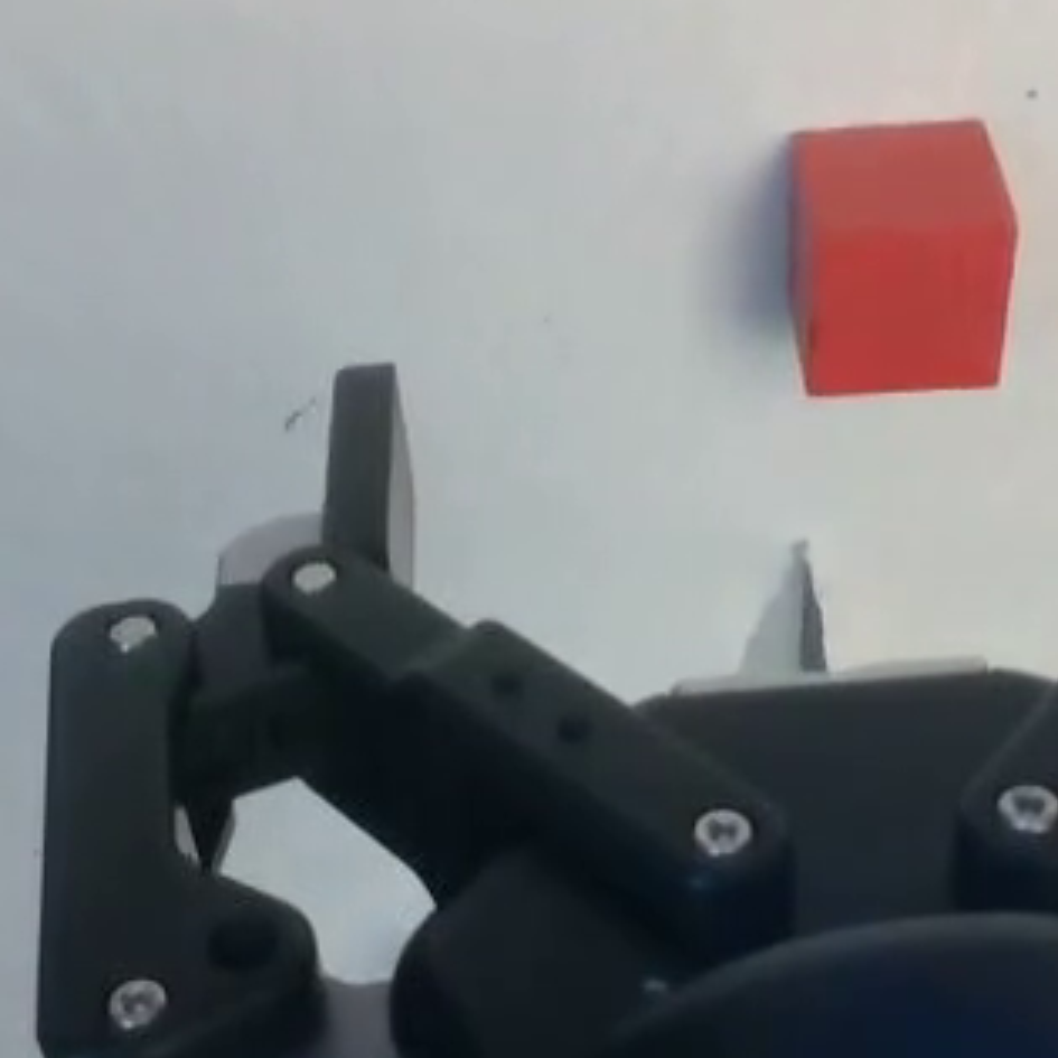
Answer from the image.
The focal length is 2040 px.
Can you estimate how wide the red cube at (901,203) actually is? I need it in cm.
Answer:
Approximately 5.3 cm.
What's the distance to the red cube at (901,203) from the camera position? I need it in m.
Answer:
Approximately 0.496 m.
